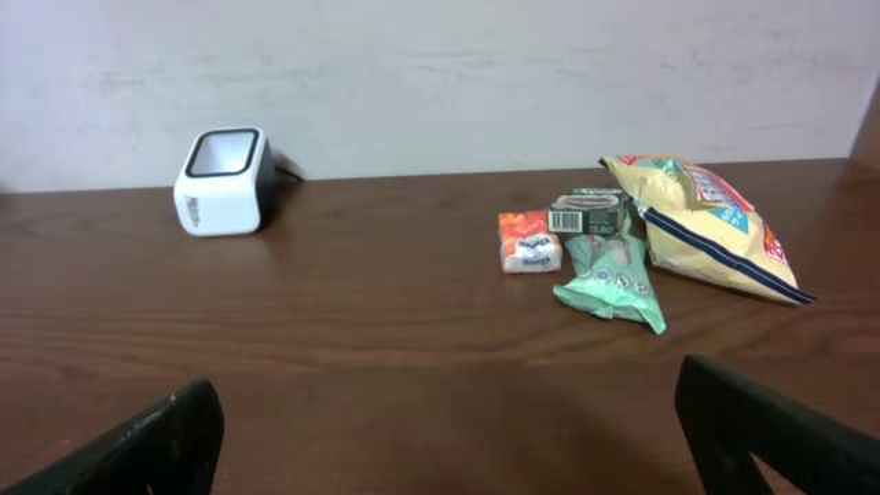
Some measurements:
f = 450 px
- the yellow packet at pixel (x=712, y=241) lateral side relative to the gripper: right
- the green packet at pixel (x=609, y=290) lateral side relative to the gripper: right
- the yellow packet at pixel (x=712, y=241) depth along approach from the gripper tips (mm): 246
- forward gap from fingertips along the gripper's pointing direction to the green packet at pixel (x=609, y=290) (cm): 22.2
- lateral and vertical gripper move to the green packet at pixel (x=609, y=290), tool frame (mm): right: 130, then down: 100
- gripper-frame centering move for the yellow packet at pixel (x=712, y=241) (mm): right: 214, then down: 69
